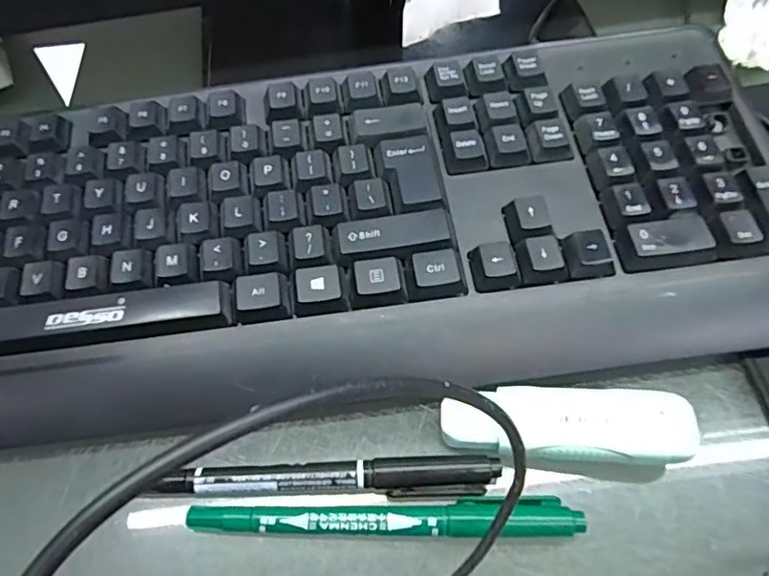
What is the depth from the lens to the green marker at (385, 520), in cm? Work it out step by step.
Edges: (186, 515), (586, 518)
True size across the line of sight ≈ 14.2 cm
Apparent size = sqrt((586 - 186)^2 + (518 - 515)^2) = 400 px
Focal length ≈ 580 px
Distance = focal length * true size / apparent size = 580 * 14.2 / 400 = 20.6 cm
